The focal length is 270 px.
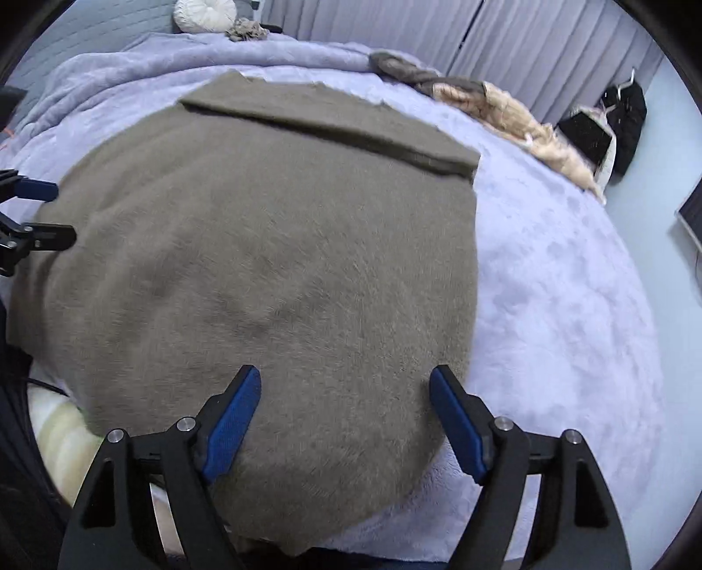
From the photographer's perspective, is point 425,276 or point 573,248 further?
point 573,248

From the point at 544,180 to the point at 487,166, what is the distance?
0.681 feet

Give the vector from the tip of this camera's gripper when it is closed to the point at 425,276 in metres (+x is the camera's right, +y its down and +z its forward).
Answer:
(0.048, -0.051, 0.030)

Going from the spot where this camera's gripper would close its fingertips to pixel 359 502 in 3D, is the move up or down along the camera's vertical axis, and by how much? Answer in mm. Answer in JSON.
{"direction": "down", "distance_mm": 49}

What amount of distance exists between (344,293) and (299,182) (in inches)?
4.06

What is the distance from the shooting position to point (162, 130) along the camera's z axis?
21.0cm

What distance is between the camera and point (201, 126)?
0.223 m

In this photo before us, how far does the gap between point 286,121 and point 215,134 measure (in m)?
0.076

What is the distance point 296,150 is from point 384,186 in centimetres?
8.7

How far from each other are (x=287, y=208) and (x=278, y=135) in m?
0.123

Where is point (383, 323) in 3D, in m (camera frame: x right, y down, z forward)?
(0.020, 0.012, 0.137)

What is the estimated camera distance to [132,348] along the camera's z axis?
0.340 feet

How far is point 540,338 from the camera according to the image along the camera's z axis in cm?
15.9

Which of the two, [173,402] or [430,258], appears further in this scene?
[430,258]

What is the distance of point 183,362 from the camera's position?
0.356 feet

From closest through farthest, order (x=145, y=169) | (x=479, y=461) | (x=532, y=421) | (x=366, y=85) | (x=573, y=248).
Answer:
(x=479, y=461), (x=532, y=421), (x=145, y=169), (x=573, y=248), (x=366, y=85)

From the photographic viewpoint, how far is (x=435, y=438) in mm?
109

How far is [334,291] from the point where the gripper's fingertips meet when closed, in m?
0.043

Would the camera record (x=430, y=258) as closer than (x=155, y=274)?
No

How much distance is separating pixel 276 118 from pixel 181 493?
31.1 centimetres

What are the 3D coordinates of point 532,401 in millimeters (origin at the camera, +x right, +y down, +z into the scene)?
(119, 65, 131)

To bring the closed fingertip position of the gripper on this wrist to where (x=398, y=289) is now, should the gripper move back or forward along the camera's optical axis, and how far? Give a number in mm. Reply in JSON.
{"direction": "forward", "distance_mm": 19}

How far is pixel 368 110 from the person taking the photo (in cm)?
34.5

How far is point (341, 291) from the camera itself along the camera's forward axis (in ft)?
0.468

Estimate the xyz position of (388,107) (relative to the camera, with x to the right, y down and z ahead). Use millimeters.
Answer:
(75, -330, 372)

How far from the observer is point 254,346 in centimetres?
12.1

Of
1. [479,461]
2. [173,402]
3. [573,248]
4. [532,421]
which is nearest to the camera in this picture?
[479,461]
